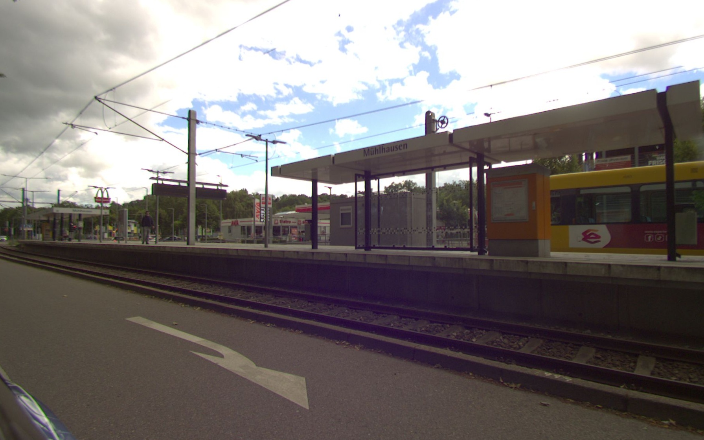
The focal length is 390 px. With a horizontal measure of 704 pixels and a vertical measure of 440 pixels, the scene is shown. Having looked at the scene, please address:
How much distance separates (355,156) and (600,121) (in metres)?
5.43

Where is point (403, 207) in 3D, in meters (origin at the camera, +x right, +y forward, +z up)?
(2.37, 18.11, 0.55)

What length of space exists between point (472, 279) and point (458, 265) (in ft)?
2.47

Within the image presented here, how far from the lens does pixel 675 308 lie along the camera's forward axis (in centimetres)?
588

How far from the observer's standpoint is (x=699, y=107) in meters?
6.09

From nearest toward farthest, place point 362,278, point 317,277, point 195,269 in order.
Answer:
1. point 362,278
2. point 317,277
3. point 195,269

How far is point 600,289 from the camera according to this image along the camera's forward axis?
21.3ft

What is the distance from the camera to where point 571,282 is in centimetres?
678

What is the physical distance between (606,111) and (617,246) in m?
7.12

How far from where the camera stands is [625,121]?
682cm

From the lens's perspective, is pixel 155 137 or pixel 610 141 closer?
pixel 610 141

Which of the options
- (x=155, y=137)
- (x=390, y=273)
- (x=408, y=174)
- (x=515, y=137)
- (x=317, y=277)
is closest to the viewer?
(x=515, y=137)

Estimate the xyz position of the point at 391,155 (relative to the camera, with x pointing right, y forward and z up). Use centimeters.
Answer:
(96, 954, 152)

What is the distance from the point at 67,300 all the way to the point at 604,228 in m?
14.8

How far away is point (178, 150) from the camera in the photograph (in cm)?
1936

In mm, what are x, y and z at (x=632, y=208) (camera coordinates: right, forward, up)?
(8451, 11771, 325)

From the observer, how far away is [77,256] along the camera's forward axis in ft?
90.9

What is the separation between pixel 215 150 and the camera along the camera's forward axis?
67.7ft

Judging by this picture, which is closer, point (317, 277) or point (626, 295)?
point (626, 295)

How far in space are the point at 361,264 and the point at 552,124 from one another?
15.7 feet

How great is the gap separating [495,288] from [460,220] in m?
34.2

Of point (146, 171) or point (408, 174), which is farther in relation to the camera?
point (146, 171)

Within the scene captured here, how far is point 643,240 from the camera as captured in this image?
1148cm
